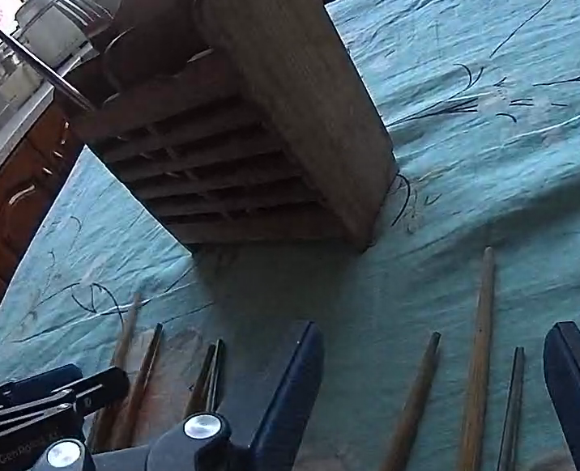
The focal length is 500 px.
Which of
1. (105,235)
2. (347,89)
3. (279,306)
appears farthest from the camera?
(105,235)

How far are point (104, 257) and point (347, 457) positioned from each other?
11.50 inches

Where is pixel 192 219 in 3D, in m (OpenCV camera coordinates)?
(-0.057, -0.008, 0.287)

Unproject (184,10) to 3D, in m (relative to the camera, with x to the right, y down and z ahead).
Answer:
(-0.054, -0.101, 0.212)

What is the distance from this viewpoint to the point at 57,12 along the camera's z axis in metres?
1.608

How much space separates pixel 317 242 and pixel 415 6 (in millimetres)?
255

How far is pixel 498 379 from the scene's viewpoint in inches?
6.00

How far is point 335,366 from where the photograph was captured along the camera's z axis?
198 millimetres

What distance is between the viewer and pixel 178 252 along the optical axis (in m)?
0.332

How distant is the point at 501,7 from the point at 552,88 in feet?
0.413

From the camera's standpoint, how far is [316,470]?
17.1cm

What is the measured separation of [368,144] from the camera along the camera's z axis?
233 mm

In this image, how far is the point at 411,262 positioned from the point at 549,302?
0.065 meters

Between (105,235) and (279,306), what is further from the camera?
(105,235)

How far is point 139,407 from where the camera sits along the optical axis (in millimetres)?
252

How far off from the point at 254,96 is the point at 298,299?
0.324 feet

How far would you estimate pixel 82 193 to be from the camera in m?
0.549

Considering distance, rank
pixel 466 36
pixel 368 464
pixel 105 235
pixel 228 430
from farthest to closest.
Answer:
1. pixel 105 235
2. pixel 466 36
3. pixel 368 464
4. pixel 228 430

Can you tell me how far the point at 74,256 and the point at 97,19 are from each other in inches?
9.40

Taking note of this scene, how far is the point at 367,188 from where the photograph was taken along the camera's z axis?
23.3 centimetres

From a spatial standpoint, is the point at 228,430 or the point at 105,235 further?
the point at 105,235

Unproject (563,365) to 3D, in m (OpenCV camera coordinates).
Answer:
(0.053, 0.027, 0.087)

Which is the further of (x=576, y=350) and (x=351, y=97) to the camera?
(x=351, y=97)
